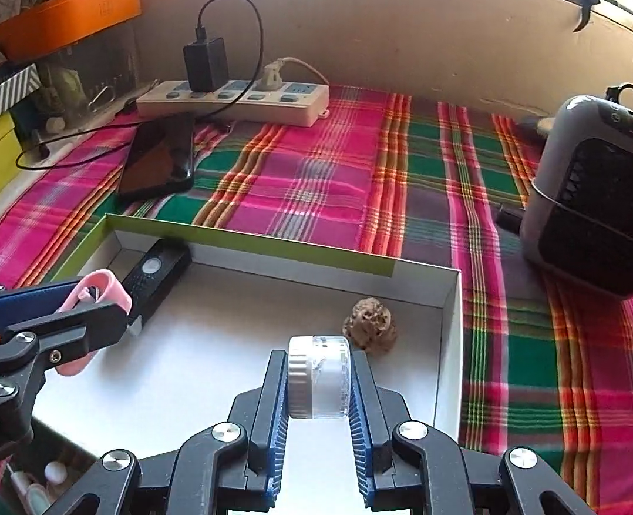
Question: Tell me: the orange tray seen at <64, 17> or the white ribbed cap seen at <320, 376>, which is nearer the camera?
Answer: The white ribbed cap

Question: So how far away from us is the point at <492, 62> in this picture? [cm]
Answer: 40.5 centimetres

Question: I want to know how far the point at <212, 64> is from the camera. [cm]
Answer: 38.3 centimetres

Question: Say whether the point at <118, 335> is located less than 20 centimetres from the camera that shot this. Write 1 for yes and 0 for no.
Answer: 1

Question: In this picture, how far from the camera is the point at <61, 501>? [cm]
Answer: 4.6 centimetres

